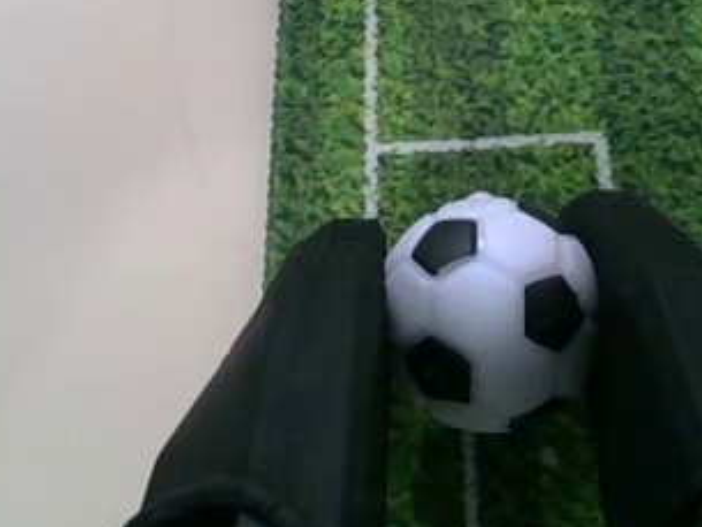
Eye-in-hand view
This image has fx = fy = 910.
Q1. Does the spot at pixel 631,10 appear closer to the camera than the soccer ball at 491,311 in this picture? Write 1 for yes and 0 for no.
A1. 0

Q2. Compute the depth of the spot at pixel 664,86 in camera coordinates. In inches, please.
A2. Roughly 5 inches from the viewpoint.

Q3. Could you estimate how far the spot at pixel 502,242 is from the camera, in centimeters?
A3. Looks like 8 centimeters.

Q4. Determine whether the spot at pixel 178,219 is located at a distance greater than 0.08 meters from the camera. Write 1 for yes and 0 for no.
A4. 1

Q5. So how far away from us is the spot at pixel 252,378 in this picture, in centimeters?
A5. About 7 centimeters.

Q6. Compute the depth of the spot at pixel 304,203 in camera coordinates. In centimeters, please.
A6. Estimated at 12 centimeters.

